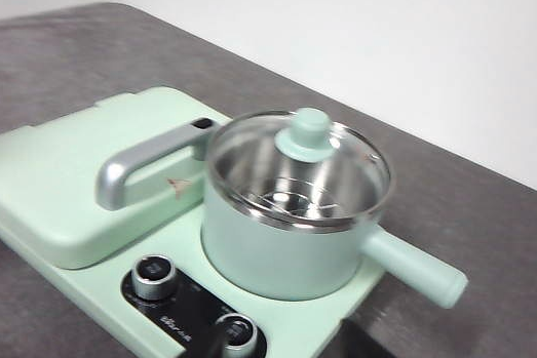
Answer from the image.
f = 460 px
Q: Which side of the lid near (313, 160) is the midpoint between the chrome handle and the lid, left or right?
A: left
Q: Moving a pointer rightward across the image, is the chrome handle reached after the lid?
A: no
